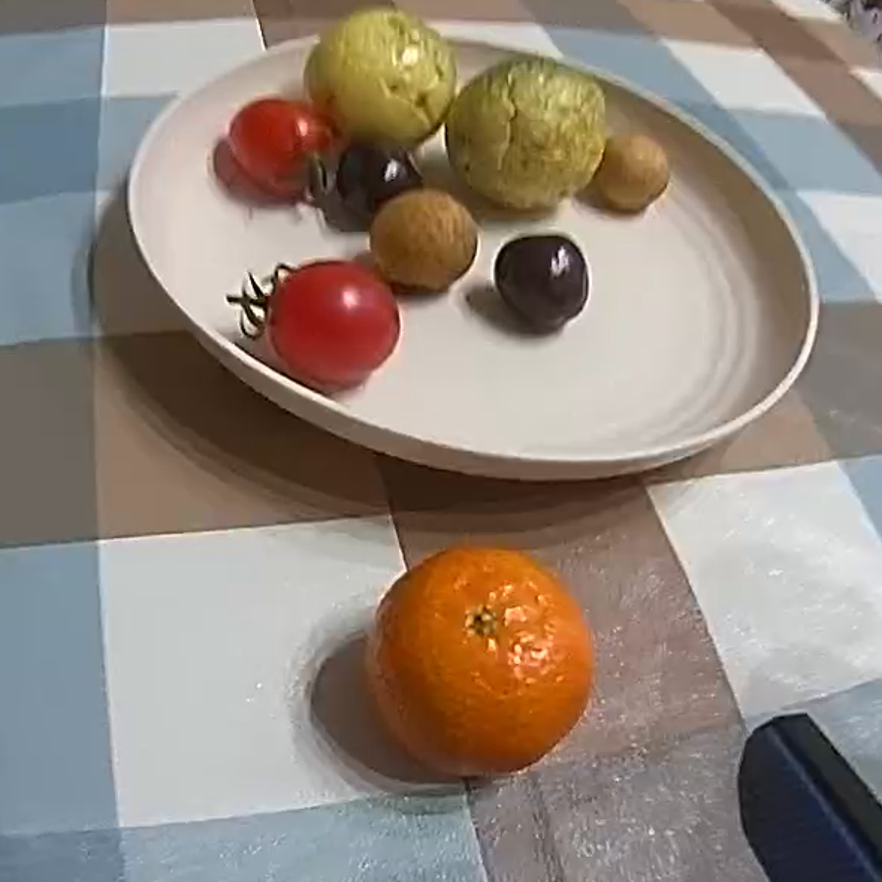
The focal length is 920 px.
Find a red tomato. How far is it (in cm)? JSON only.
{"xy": [272, 142], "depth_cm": 30.5}
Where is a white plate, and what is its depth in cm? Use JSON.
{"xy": [695, 323], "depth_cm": 29.9}
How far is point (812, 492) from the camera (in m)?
0.265
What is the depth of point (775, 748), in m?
0.098
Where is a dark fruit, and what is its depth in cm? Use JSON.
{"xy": [538, 277], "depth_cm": 27.6}
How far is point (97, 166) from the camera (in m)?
0.332
